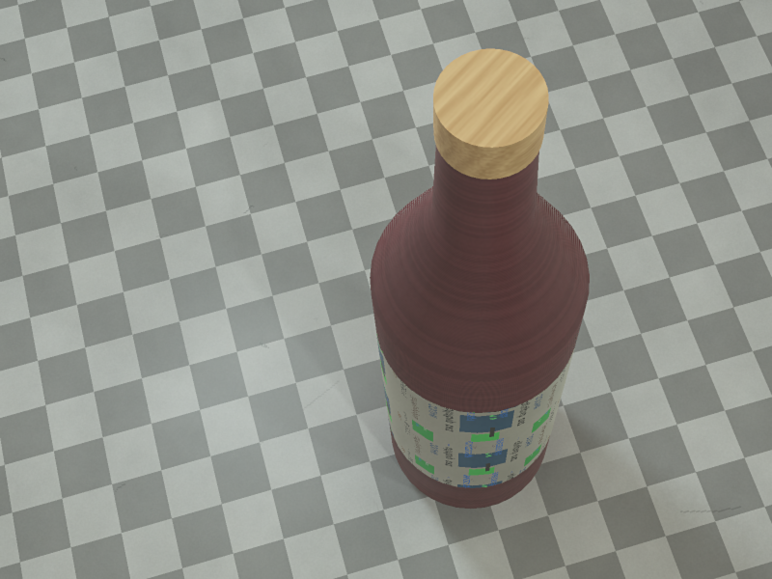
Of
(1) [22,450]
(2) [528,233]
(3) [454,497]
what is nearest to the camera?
(2) [528,233]

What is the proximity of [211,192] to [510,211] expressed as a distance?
33.2cm

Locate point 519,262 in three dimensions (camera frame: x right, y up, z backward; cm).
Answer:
(4.1, 0.8, -37.5)

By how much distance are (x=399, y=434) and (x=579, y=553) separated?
4.38 inches

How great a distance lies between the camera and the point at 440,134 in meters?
0.320

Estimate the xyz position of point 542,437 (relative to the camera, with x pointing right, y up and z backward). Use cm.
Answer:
(6.6, -6.3, -51.6)

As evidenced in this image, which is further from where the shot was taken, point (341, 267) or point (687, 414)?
point (341, 267)

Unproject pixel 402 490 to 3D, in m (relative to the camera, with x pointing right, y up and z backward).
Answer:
(0.008, -0.096, -0.583)

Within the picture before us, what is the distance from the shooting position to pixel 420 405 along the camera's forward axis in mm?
455

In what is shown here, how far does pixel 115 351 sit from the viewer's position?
618 millimetres

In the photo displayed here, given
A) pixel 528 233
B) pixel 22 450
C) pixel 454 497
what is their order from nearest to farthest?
pixel 528 233 < pixel 454 497 < pixel 22 450

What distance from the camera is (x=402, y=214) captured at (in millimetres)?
412

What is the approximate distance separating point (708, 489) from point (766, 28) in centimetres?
26.7

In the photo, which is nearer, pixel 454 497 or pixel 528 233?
pixel 528 233

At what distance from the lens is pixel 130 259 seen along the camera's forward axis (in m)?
0.638

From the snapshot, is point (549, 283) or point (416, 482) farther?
point (416, 482)

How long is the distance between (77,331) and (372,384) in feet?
0.505

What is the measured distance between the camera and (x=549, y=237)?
38.5 centimetres

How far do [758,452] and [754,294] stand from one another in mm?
82

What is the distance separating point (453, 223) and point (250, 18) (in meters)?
0.376

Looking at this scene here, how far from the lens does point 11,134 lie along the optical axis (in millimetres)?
671

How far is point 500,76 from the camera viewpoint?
31.9 cm

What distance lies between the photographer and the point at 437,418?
1.499 feet
